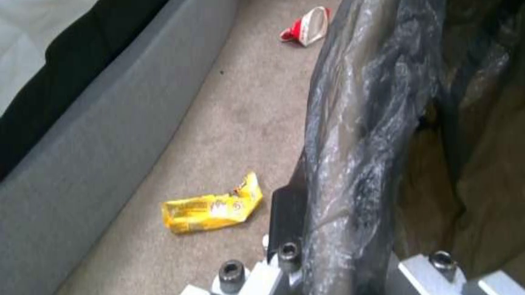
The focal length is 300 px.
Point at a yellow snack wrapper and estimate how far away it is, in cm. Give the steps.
Position in the image: (205, 212)
Edges: (165, 225), (261, 191)
Size in the image = √((261 - 165)² + (225 - 191)²) = 102 px
Real size ≈ 18.5 cm
Distance from the camera = focal length · real size / size in the image = 300 · 18.5 / 102 = 54.4 cm
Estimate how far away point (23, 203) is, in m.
0.42
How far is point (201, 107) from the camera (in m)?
0.78
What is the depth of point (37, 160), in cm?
43.3
